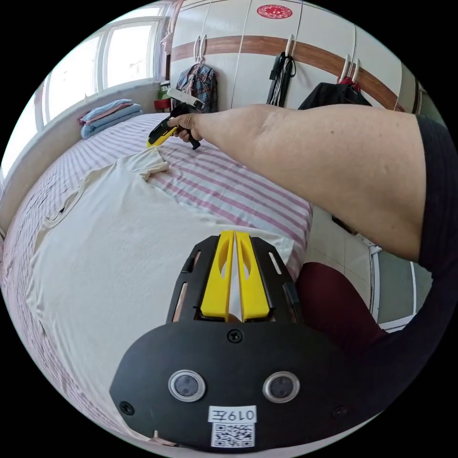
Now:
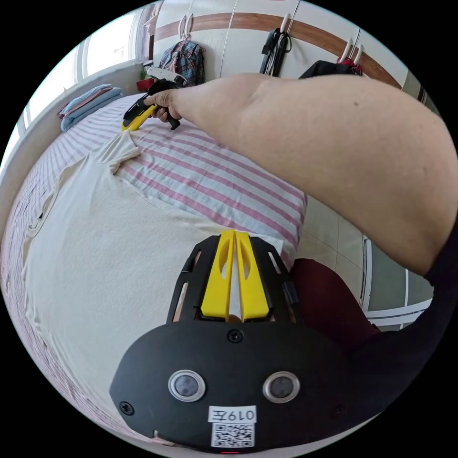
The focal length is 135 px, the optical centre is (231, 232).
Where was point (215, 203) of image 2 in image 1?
[237, 211]
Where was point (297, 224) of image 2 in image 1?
[305, 230]
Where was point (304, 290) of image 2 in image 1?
[314, 286]
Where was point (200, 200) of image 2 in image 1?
[224, 208]
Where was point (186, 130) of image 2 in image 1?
[208, 150]
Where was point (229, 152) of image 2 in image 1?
[246, 171]
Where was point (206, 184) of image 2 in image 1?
[229, 196]
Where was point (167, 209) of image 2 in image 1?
[197, 213]
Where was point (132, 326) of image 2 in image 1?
[156, 312]
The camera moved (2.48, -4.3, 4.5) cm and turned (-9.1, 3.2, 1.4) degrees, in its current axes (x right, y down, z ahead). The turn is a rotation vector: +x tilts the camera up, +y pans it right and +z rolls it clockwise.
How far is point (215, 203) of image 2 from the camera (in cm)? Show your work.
Same point in image 1: (237, 211)
Lens distortion: small
With the camera's turn undone = (237, 211) rotated by (9.1, -3.2, -1.4) degrees = (229, 188)
Disparity in y = 188 - 203 = -15 px
Pixels from centre = 188 - 232 = -44 px
Depth = (focal length * move down - pixels from centre * move ahead) / disparity = (135 * (-4.3) - (-44) * 4.5) / (-15) = (-580.5 - (-198)) / (-15) = -382.5 / (-15) = 25.5 cm
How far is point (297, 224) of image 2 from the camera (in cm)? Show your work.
Same point in image 1: (305, 230)
Lens distortion: too large to triangulate
Depth: about 27.3 cm
